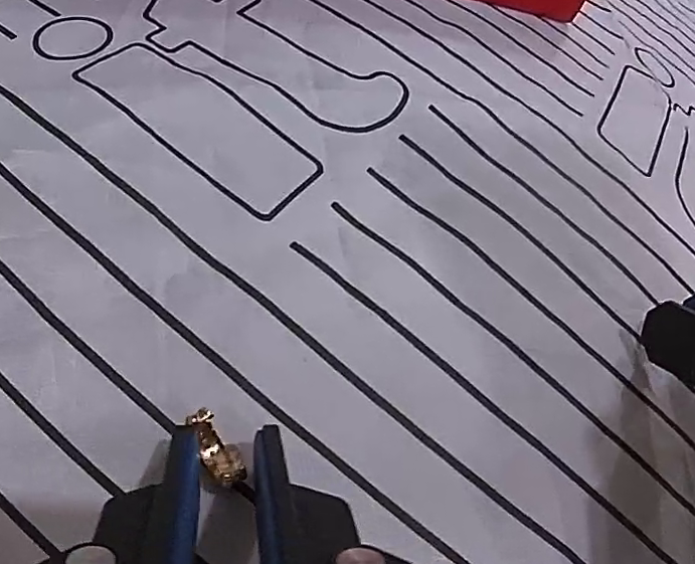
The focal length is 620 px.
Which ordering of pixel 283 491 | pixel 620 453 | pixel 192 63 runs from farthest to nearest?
pixel 192 63 → pixel 620 453 → pixel 283 491

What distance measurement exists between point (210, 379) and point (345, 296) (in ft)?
0.133

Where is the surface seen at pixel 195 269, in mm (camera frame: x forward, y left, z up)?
(145, 36, 3)

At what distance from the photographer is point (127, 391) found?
0.415 feet

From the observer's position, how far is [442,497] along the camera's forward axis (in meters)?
0.137

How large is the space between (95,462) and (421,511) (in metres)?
0.073

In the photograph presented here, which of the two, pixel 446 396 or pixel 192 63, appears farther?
pixel 192 63

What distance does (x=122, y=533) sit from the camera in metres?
0.083

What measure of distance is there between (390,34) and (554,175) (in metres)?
0.077

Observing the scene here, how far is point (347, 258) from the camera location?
6.31 inches

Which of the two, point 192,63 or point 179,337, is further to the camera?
point 192,63

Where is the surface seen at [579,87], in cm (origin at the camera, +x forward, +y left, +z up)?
(23.7, -9.9, 7.9)

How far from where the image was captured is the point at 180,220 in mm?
151

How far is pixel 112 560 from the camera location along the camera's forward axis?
7.2cm

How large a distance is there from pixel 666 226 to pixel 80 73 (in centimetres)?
20.9

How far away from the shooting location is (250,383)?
0.136 metres

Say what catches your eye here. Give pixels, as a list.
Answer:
- small gold ring [218, 454]

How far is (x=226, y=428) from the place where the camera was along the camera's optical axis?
5.10 inches
